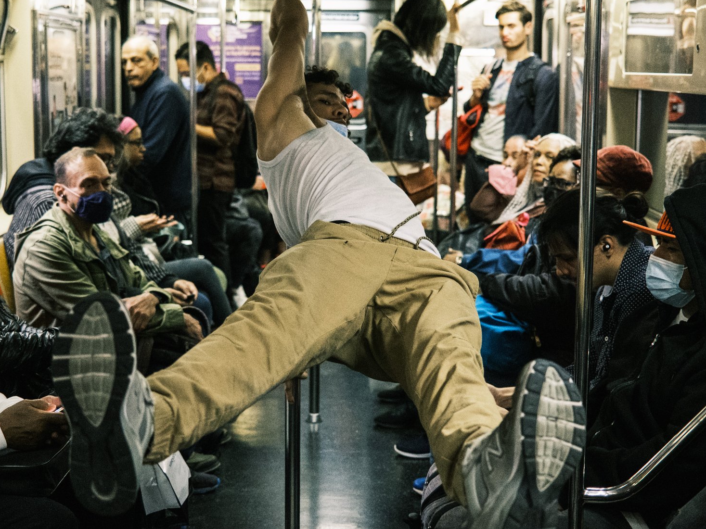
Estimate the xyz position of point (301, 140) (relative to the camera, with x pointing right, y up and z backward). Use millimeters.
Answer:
(-153, 372, -3059)

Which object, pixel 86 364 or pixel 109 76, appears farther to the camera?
pixel 109 76

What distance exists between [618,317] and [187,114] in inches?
156

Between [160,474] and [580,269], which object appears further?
[160,474]

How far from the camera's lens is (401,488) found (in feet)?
14.4

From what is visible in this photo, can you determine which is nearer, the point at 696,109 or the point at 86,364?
the point at 86,364

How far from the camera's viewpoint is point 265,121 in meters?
3.11

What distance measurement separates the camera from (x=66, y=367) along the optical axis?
1.88 meters

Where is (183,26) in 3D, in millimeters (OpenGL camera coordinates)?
(-1490, 2087, -8904)

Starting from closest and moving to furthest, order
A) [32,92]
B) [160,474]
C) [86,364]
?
[86,364], [160,474], [32,92]

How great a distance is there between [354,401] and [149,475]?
2557 mm

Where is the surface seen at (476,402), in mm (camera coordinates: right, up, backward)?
(272, -306, -2293)

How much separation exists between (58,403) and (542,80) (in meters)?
4.31

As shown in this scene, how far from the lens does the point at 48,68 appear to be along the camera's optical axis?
236 inches

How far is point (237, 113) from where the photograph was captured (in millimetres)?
7334

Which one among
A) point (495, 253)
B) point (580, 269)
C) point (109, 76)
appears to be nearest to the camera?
point (580, 269)

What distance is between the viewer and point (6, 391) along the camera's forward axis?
3.49 metres

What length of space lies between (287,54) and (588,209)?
1.21m

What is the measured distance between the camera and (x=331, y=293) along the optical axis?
103 inches

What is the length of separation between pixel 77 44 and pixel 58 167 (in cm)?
269

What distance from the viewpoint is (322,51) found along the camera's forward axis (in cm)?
1041

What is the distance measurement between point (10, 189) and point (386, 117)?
2725 millimetres

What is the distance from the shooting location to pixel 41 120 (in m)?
5.95
